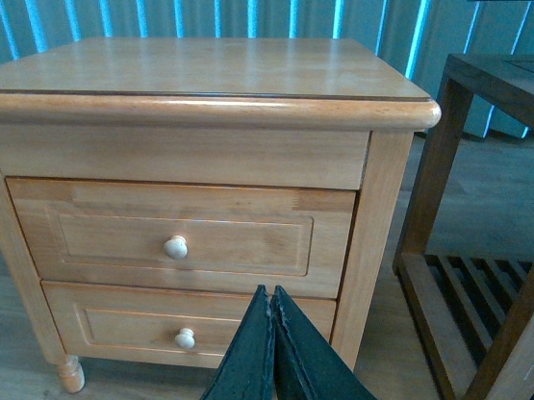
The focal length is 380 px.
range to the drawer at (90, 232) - 43.6 centimeters
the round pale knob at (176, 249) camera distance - 41.1 centimeters
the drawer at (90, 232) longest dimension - 36.8 centimeters
